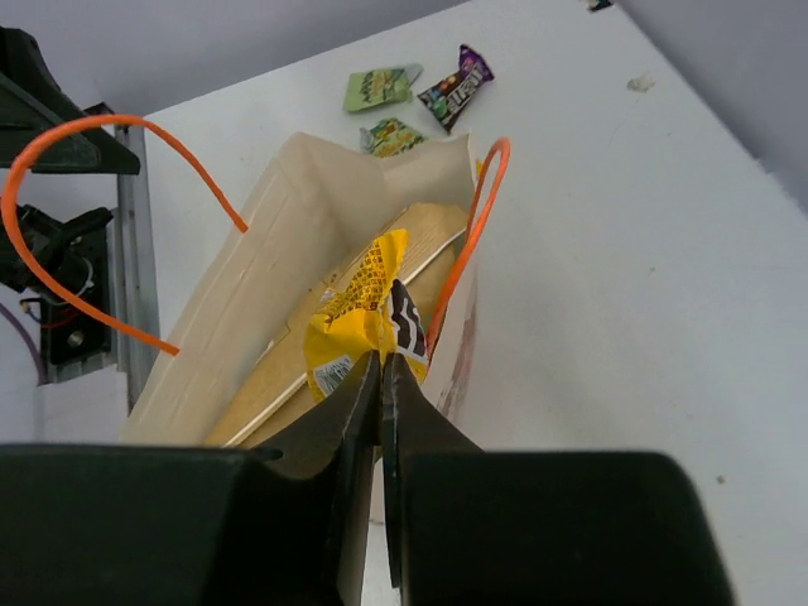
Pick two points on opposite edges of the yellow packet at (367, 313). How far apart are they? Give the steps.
Physical size ≈ 3.6 cm
Edges: (309, 323), (414, 306)
Size in the image = √((414 − 309)² + (323 − 306)²) = 106 px
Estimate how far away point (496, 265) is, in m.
0.538
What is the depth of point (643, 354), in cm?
47.3
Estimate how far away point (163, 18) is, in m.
0.677
